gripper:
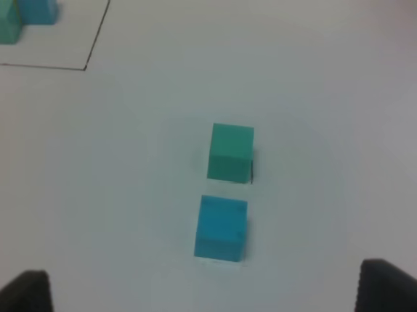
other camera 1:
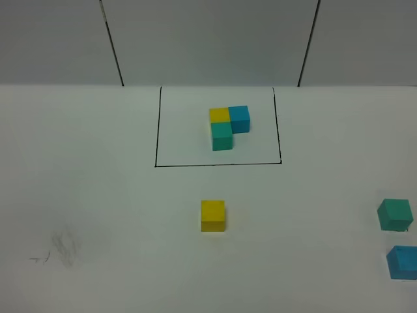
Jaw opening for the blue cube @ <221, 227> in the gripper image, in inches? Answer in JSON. {"answer_in": 1.6}
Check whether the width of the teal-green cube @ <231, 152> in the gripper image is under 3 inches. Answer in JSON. {"answer": true}
